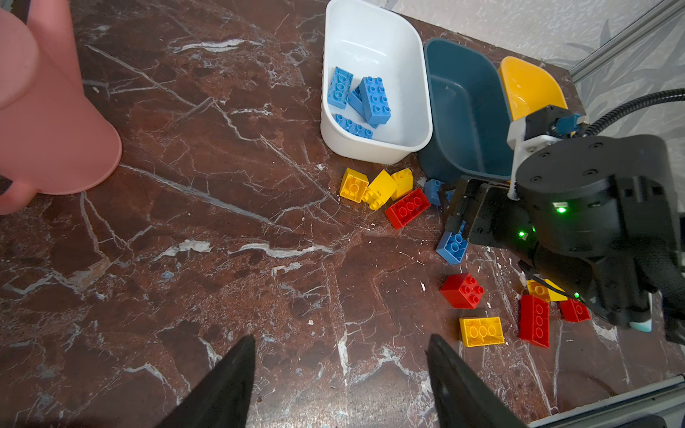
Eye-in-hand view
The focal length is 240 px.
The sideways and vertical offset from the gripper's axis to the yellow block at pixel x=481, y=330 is 8 inches to the right and 8 inches down.
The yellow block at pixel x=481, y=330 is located 13 inches from the end effector's fingertips.
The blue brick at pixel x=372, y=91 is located 13 inches from the end effector's fingertips.
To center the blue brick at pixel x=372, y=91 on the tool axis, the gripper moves 2 inches to the right and 3 inches up.
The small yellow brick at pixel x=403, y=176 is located 11 inches from the end effector's fingertips.
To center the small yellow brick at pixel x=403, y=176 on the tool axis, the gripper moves 4 inches to the right and 1 inch down.
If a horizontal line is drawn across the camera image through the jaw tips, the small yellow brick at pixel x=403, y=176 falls above it.
